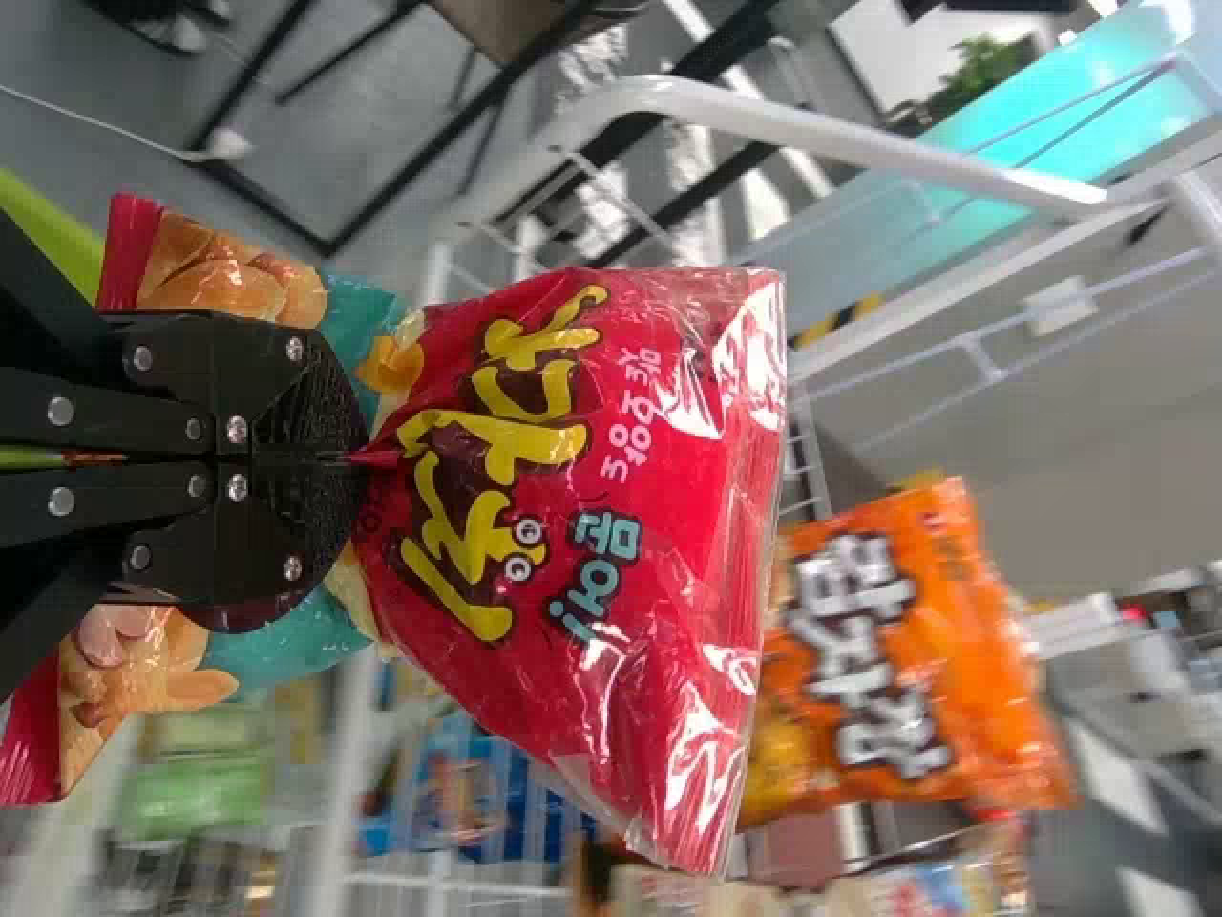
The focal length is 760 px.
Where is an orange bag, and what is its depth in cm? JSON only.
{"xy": [898, 679], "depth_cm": 35.6}
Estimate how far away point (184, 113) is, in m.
1.50
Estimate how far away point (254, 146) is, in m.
1.61
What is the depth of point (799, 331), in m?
2.23
